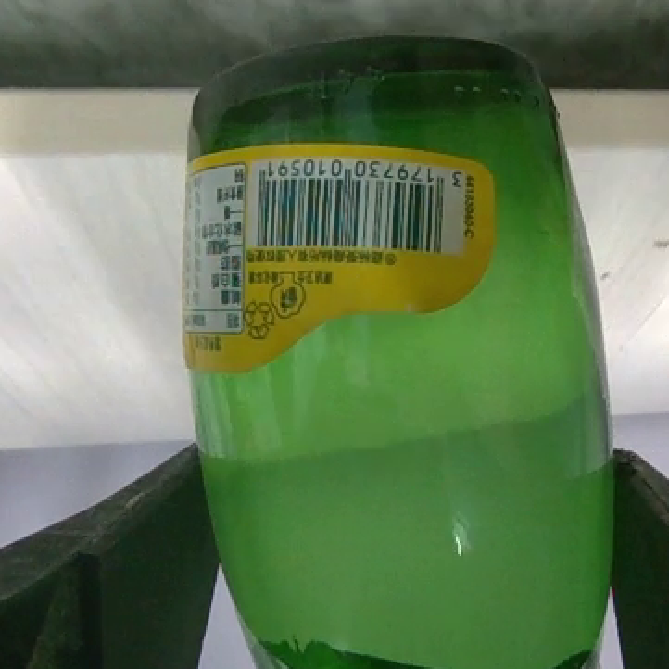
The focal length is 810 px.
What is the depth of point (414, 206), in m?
0.104
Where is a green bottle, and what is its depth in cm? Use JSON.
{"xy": [404, 421], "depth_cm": 10.4}
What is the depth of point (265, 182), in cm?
10.5
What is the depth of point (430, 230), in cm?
10.4
